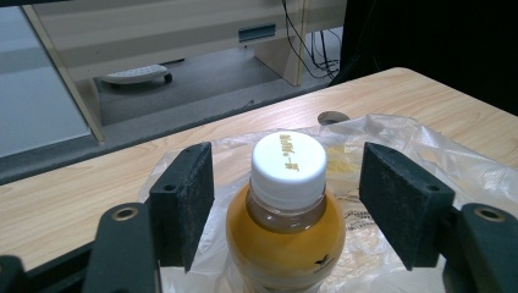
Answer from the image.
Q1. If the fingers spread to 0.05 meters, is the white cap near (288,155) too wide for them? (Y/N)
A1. N.

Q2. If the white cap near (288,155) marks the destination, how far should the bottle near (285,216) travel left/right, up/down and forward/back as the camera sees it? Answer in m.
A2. 0.001 meters right / 0.024 meters up / 0.003 meters back.

